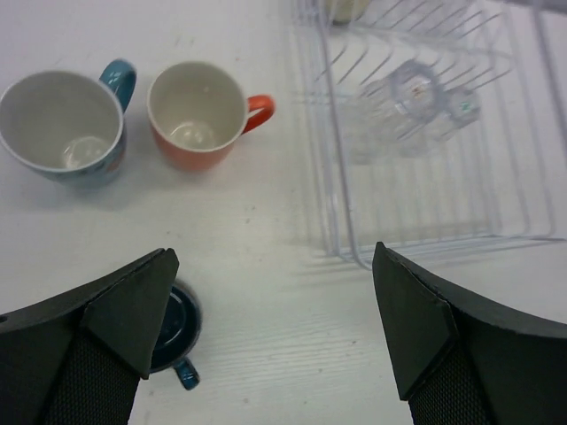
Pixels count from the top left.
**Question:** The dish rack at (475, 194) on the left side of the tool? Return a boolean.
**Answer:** False

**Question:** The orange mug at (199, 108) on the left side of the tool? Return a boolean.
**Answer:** True

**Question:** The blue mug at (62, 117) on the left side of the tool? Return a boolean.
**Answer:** True

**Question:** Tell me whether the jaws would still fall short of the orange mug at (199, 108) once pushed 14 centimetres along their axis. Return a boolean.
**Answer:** True

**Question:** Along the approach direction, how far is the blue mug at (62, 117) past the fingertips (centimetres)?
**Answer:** Roughly 16 centimetres.

